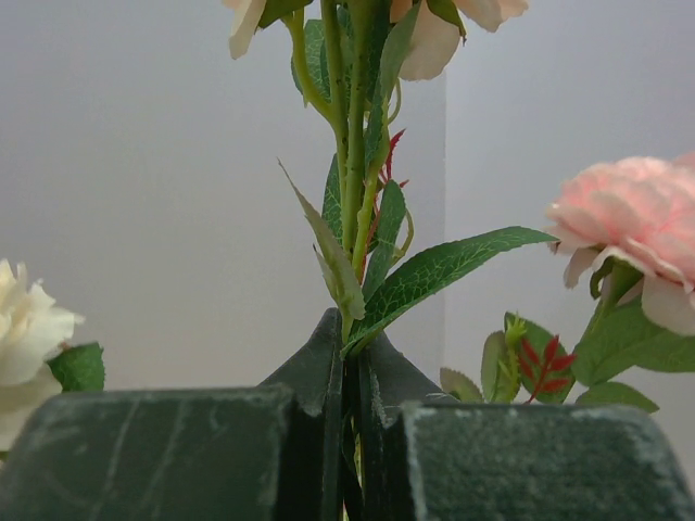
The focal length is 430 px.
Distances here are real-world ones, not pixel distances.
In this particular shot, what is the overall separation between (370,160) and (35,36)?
0.457 meters

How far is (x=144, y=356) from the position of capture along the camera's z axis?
19.10 inches

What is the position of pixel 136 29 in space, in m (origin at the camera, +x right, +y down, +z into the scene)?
(-0.218, -0.235, 0.417)

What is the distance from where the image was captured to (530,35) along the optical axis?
425 mm

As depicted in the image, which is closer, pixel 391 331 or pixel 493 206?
pixel 493 206

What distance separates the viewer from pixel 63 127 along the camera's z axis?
411 mm

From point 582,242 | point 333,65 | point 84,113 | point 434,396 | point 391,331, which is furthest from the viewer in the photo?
point 391,331

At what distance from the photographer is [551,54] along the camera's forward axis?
0.405 metres

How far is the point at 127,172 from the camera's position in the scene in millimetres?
438

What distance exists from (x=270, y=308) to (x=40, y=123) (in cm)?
30.0

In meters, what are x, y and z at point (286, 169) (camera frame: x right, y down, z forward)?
(-0.081, -0.113, 0.496)

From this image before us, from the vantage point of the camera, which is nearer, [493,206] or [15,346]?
[15,346]

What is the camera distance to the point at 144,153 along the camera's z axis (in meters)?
0.440

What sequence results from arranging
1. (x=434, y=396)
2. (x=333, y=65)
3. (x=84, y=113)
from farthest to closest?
(x=84, y=113)
(x=333, y=65)
(x=434, y=396)

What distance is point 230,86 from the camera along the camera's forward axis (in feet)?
1.494

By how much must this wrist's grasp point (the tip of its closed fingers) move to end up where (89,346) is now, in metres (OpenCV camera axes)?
(-0.080, 0.006, -0.021)

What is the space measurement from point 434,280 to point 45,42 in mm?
480

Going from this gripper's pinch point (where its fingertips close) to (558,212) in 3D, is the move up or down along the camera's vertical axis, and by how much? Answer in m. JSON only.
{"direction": "up", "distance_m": 0.040}

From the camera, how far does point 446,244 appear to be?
0.344 feet

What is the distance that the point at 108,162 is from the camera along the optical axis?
0.430 m

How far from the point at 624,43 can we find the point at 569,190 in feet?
0.865

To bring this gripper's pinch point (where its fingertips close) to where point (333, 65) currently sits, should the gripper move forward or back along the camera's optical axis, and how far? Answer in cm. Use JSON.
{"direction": "back", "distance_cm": 5.0}

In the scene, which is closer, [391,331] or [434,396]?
[434,396]

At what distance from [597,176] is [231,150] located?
0.395 metres

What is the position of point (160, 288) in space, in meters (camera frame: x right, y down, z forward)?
(-0.219, 0.023, 0.475)

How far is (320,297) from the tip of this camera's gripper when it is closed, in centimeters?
40.1

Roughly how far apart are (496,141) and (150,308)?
43.5 centimetres
